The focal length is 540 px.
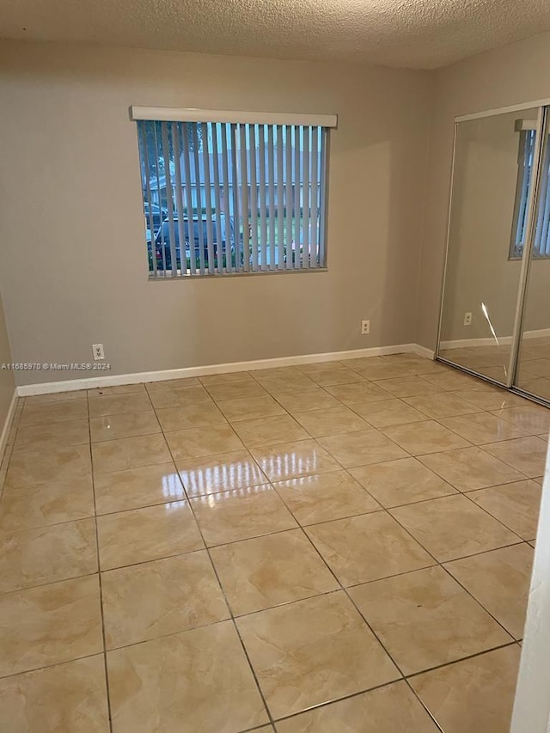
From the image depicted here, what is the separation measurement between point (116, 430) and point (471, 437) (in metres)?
2.09

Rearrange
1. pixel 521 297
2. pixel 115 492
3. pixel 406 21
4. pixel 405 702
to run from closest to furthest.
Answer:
pixel 405 702 → pixel 115 492 → pixel 406 21 → pixel 521 297

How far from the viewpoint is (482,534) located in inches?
87.4

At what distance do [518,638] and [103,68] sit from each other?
3795mm

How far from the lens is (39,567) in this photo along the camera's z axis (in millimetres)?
2059

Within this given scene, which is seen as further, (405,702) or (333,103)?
(333,103)

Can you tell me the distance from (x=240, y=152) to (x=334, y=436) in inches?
85.8

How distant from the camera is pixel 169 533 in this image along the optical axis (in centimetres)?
226

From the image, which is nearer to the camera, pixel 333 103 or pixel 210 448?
pixel 210 448

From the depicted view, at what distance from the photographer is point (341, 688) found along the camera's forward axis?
154cm

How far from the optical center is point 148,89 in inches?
142

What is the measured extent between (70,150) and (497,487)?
3.26 metres

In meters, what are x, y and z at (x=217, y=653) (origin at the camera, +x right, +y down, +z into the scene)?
(-0.17, 0.87, 1.66)

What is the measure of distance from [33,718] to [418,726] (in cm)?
102

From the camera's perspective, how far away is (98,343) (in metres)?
3.94

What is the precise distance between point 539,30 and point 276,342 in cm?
266

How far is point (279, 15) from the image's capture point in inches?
115

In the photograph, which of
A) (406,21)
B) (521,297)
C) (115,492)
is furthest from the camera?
(521,297)

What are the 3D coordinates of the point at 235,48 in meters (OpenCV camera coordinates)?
(-0.25, -2.07, 3.54)

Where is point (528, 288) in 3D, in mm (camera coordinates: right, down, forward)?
(1706, -527, 3674)

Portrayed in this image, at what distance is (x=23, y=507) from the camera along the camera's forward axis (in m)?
2.47

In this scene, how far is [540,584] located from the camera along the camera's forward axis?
2.13 ft
